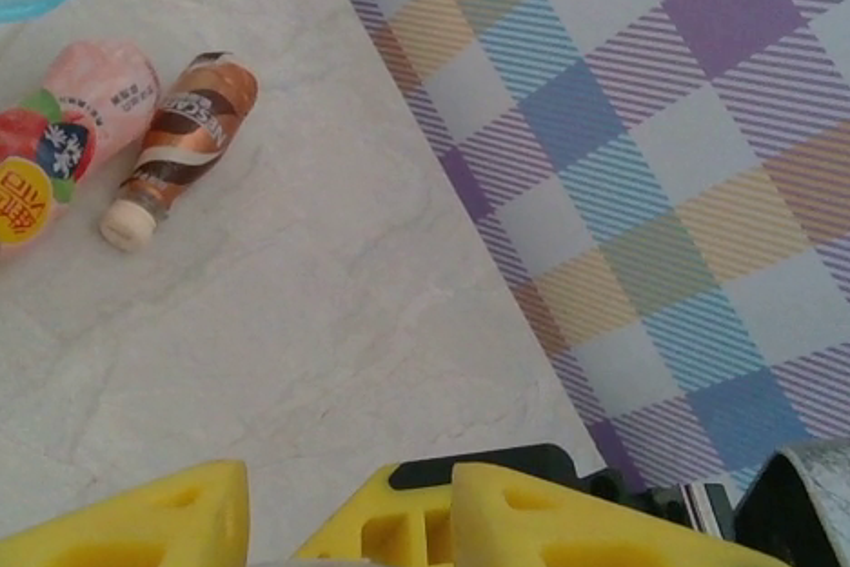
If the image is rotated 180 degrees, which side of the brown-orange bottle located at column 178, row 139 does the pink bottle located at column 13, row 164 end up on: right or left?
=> right
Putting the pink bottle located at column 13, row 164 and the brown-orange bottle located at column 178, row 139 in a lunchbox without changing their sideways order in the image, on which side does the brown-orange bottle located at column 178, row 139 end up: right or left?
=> right
